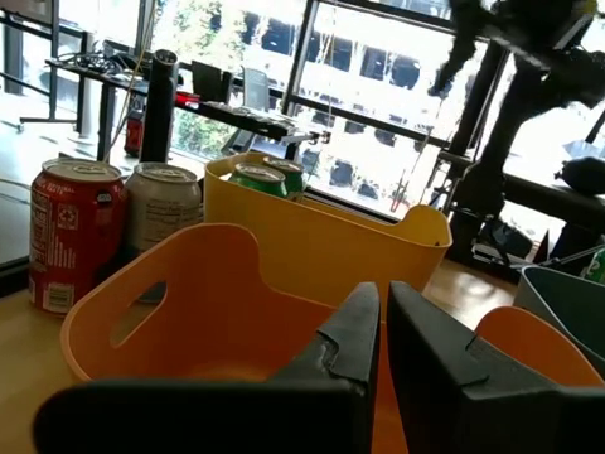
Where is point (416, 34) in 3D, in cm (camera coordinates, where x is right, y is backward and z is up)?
(88.7, -310.7, 149.2)

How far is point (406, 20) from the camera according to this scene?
309.7 centimetres

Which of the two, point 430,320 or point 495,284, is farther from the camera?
point 495,284

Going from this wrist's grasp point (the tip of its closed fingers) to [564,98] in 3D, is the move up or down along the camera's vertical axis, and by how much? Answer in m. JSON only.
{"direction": "up", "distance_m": 0.148}

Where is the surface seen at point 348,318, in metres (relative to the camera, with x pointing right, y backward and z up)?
(0.009, -0.081, -0.018)

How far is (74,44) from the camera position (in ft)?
12.172

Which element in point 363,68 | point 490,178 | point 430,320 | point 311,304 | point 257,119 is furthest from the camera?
point 363,68

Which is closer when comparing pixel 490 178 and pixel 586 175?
pixel 490 178

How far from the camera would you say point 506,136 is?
2.085ft

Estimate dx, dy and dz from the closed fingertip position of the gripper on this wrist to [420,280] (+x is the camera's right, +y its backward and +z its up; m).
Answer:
(0.105, -0.309, -0.036)

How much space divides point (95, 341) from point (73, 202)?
5.93 inches

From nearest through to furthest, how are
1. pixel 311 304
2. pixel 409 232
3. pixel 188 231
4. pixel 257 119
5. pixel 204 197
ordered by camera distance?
pixel 188 231
pixel 311 304
pixel 204 197
pixel 409 232
pixel 257 119

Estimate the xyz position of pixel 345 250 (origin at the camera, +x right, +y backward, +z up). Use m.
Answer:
(0.045, -0.413, -0.024)

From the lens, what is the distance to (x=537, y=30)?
1.224 ft

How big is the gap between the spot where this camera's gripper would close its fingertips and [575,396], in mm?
76

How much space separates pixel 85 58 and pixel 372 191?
227.6cm

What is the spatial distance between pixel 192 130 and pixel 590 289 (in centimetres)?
340.9

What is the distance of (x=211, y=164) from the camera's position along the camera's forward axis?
0.466m

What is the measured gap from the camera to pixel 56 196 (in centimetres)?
31.5

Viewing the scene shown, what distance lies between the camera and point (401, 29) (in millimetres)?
3131

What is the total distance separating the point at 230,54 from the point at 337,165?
4.390 ft

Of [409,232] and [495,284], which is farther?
[495,284]

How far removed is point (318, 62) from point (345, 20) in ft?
1.261

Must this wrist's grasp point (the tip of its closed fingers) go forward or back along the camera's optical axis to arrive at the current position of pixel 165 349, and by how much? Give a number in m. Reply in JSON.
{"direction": "forward", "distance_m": 0.176}

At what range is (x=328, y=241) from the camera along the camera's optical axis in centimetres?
41.5

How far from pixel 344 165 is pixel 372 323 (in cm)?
345.9

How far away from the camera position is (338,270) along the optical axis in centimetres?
42.3
